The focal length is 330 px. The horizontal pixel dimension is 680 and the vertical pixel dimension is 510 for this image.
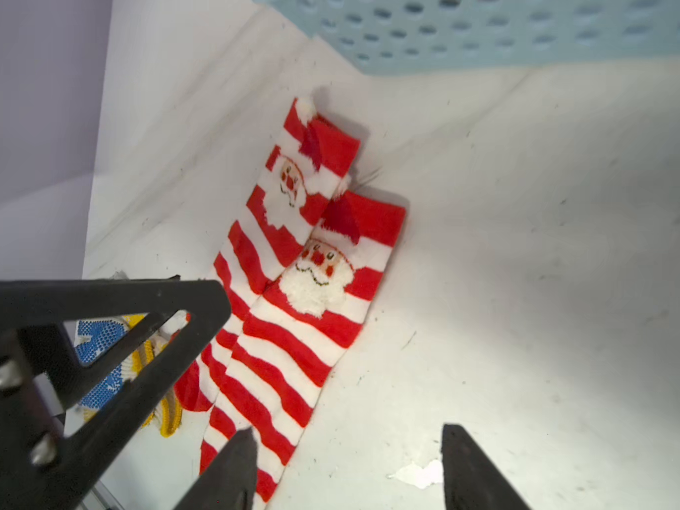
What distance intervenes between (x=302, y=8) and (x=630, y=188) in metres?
0.158

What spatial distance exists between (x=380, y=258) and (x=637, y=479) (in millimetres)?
137

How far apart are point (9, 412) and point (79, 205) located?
48.9cm

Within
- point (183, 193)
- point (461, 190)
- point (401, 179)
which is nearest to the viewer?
point (461, 190)

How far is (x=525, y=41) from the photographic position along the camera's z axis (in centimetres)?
14.3

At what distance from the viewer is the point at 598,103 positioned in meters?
0.142

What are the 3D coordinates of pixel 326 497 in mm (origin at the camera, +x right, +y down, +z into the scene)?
(-8, 139, 205)

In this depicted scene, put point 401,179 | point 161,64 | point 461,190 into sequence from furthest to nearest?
1. point 161,64
2. point 401,179
3. point 461,190

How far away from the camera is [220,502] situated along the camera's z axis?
7.1cm

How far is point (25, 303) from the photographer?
0.316 feet

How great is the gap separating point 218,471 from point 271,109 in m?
0.242

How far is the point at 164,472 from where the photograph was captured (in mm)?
307

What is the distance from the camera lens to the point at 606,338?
13.4 cm

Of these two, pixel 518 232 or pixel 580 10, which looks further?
pixel 518 232

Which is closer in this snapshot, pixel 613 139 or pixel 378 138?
pixel 613 139

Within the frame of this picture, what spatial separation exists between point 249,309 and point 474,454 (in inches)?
7.96

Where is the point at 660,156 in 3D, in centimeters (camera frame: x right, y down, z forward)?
(12.6, -3.6, 12.9)

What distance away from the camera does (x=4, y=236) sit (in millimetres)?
424

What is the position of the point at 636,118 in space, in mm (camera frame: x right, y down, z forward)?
(121, -52, 134)

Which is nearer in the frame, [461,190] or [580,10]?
[580,10]

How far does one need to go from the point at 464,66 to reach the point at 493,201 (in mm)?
69

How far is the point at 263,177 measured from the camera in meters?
0.254

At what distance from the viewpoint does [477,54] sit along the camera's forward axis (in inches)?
6.33
